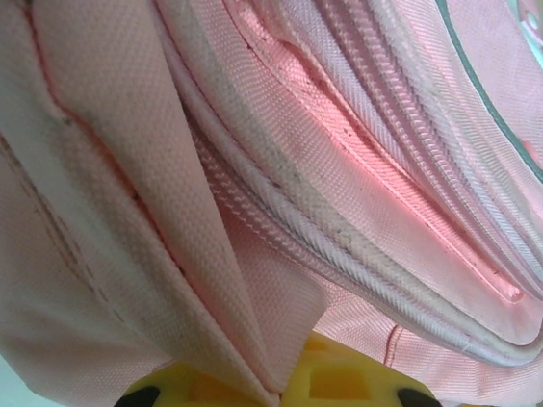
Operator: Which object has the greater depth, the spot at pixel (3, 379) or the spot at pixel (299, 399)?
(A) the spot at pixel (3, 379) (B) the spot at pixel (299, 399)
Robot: (A)
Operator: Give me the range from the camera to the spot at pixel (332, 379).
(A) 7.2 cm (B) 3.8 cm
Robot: (A)
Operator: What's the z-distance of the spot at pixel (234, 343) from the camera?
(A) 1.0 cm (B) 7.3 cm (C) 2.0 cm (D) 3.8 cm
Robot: (B)
